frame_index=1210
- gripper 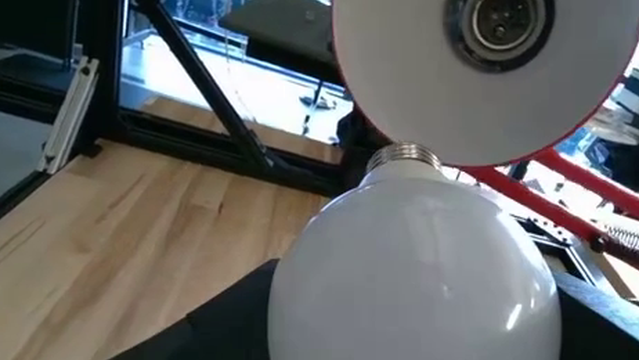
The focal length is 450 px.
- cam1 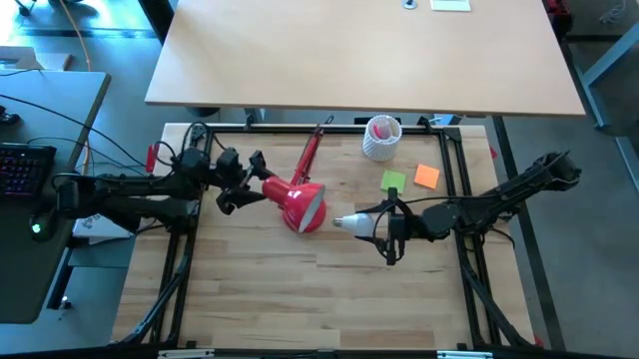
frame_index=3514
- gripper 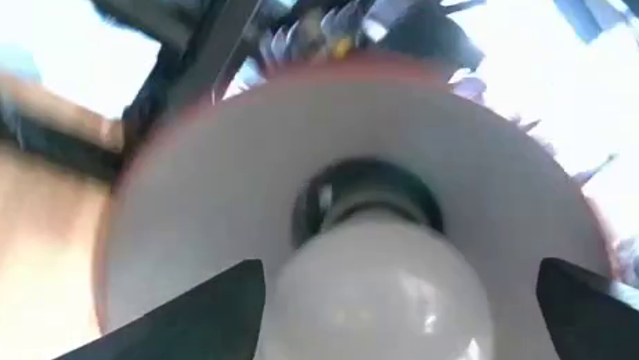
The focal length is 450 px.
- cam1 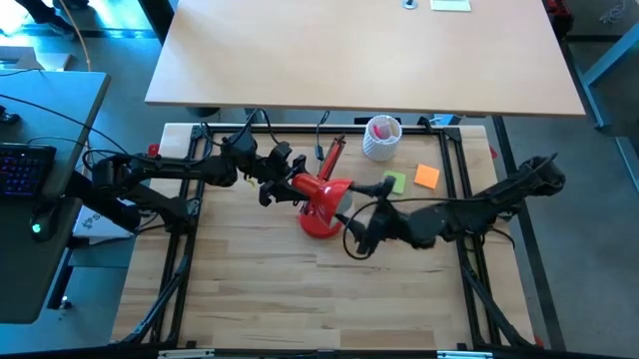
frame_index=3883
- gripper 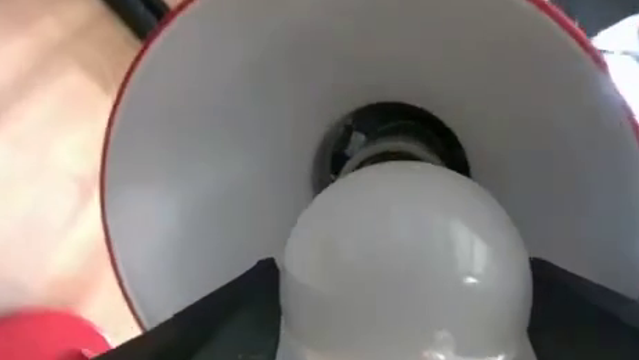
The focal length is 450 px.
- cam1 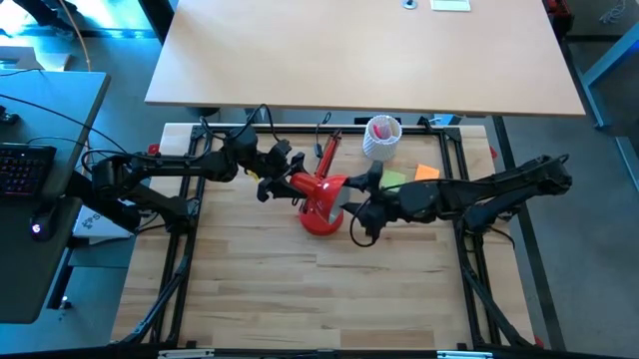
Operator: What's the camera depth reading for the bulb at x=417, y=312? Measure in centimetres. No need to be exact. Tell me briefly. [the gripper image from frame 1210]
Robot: About 7 cm.
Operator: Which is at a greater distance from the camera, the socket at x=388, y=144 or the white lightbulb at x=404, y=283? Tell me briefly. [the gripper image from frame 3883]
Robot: I think the socket.
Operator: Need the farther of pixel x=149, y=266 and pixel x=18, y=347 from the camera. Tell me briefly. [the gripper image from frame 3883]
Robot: Pixel x=18, y=347 sits farther back.
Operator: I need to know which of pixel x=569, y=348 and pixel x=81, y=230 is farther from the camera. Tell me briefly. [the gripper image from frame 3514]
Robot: The more distant is pixel x=81, y=230.
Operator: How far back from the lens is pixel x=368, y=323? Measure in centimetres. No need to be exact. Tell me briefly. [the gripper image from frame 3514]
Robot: It's roughly 11 cm from the lens.
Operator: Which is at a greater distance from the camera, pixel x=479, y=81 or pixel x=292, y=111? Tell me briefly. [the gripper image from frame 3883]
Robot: I think pixel x=292, y=111.
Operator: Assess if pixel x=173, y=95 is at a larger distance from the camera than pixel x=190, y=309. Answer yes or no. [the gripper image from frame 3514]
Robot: Yes
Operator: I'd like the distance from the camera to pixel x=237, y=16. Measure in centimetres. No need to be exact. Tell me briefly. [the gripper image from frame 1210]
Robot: Somewhere near 101 cm.
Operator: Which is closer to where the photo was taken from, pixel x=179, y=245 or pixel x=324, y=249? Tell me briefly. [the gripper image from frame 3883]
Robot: Looks like pixel x=324, y=249.
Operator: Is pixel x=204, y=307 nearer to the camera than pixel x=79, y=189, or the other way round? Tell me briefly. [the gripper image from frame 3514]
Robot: I'd say pixel x=204, y=307.
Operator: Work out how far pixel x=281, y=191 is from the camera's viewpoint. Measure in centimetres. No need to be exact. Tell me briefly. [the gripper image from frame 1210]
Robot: About 66 cm.
